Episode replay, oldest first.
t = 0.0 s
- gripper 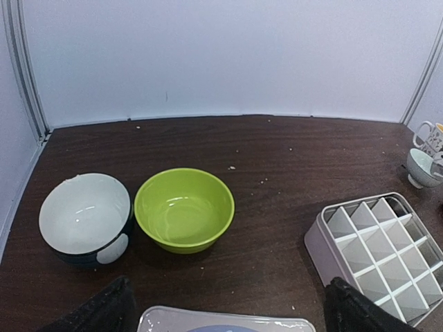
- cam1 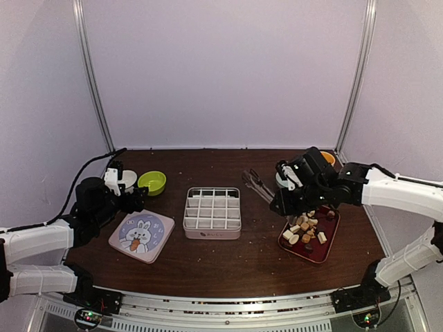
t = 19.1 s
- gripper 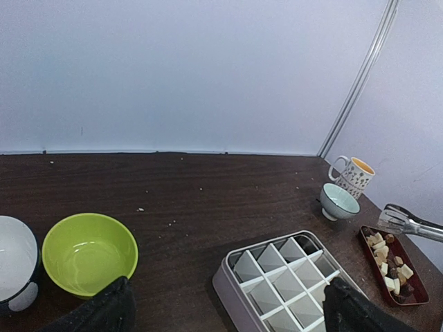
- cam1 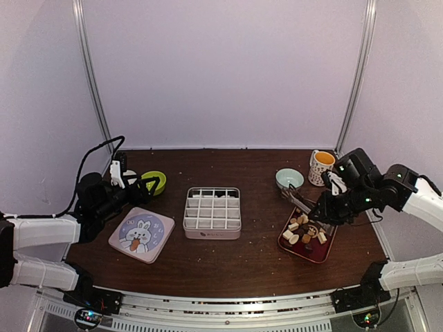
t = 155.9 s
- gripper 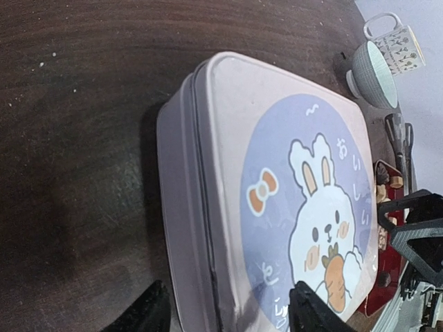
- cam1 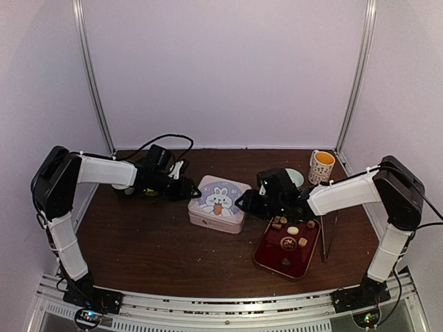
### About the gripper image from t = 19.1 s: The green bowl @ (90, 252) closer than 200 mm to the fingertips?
no

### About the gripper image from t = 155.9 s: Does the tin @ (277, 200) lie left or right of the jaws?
Should be right.

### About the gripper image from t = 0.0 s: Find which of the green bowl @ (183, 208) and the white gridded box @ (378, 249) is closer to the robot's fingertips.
The closer one is the green bowl.

